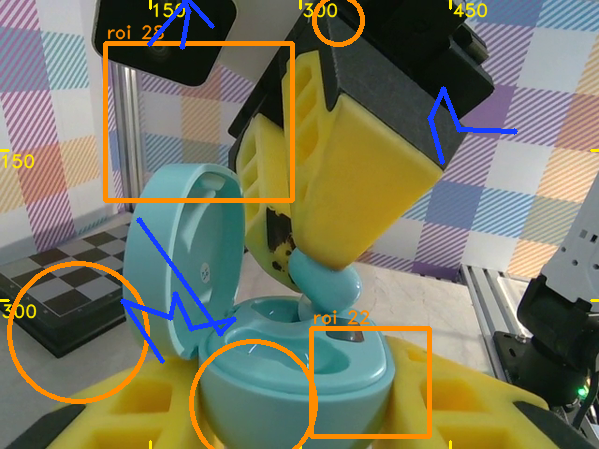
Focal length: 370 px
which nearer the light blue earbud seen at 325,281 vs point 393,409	point 393,409
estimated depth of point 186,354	6.7 cm
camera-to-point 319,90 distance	9.3 cm
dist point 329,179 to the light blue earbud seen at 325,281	2.5 cm
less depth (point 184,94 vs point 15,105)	point 15,105
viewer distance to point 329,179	8.5 cm
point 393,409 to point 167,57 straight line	13.5 cm
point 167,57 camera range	13.5 cm
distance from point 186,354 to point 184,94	77.3 cm
